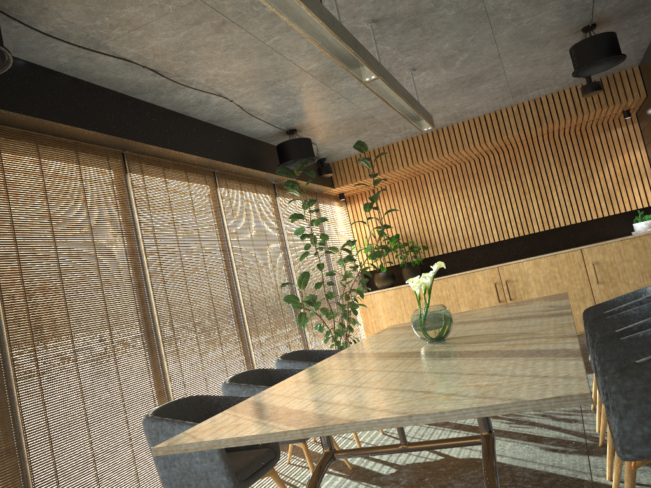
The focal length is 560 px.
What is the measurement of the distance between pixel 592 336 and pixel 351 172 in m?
5.76

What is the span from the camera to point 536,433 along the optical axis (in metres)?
4.41

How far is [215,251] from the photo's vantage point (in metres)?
6.08

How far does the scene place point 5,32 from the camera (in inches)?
142

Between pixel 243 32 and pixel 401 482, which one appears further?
pixel 243 32

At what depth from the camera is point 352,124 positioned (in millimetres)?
7387

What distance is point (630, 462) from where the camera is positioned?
2549mm

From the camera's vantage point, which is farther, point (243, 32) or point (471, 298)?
point (471, 298)

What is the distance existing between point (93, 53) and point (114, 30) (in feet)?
1.18

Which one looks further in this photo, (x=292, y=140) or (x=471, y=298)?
(x=471, y=298)

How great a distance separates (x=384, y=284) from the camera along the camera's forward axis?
380 inches

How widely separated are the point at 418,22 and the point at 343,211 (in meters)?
5.57

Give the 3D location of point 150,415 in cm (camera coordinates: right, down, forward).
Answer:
(-109, 107, 351)

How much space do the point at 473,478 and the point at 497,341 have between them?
1.09 m

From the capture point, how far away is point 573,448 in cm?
393

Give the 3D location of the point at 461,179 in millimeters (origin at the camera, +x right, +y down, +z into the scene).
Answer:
(2326, -1100, 9615)

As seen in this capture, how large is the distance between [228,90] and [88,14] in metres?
1.83

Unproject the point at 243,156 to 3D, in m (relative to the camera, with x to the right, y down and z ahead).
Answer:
(-0.96, -1.03, 6.66)

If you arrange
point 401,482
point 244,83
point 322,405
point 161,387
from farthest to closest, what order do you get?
point 244,83
point 161,387
point 401,482
point 322,405

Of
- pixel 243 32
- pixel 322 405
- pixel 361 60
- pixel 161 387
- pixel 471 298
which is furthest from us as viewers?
pixel 471 298

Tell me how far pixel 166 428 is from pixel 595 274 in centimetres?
690

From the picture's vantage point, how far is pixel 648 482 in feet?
10.4

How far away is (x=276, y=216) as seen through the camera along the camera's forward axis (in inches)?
301
